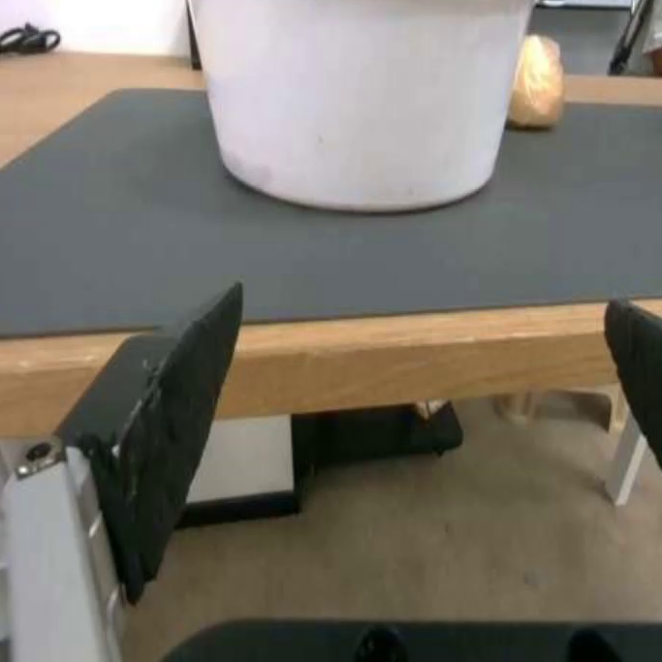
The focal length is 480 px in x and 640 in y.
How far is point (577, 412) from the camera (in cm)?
146.0
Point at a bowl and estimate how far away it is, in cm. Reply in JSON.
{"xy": [358, 81], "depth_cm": 24.3}
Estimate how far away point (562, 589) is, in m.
1.026
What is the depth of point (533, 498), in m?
1.201
